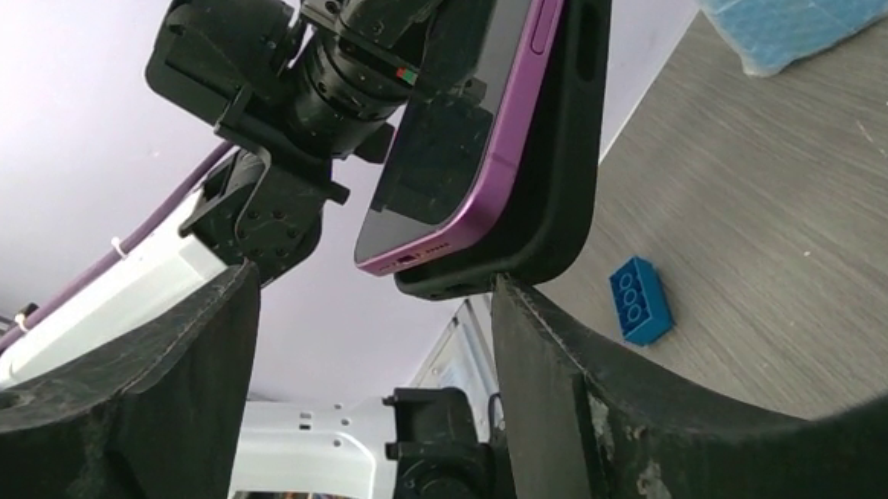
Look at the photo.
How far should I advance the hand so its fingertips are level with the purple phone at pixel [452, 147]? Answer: Still 2.9 cm.
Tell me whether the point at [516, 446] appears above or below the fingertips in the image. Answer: The point at [516, 446] appears below the fingertips in the image.
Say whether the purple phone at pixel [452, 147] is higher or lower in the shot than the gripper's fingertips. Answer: In the shot, the purple phone at pixel [452, 147] appears higher than the gripper's fingertips.
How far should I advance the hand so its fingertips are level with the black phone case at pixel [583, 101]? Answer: Still 2.4 cm.
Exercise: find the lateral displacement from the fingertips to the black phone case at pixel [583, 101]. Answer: It comes to 4.5 cm right.
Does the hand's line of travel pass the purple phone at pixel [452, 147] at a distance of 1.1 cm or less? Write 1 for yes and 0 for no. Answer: 0
